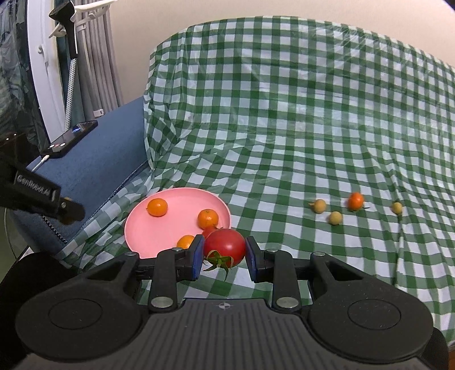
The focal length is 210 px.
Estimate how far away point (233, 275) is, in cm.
31.1
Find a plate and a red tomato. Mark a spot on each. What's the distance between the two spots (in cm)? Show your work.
Plate: pixel (149, 235), depth: about 37.0 cm
Red tomato: pixel (225, 248), depth: about 12.5 cm
Offset across the image: about 14.8 cm
Depth offset = 37.0 - 12.5 = 24.5 cm
Total distance = sqrt(offset across the image^2 + depth offset^2) = sqrt(14.8^2 + 24.5^2) = 28.6 cm
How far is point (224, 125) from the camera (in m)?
0.659
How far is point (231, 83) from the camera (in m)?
0.631
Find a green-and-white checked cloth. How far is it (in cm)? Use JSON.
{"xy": [270, 114], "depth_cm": 63.6}
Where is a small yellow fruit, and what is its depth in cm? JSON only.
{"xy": [320, 206], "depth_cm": 40.0}
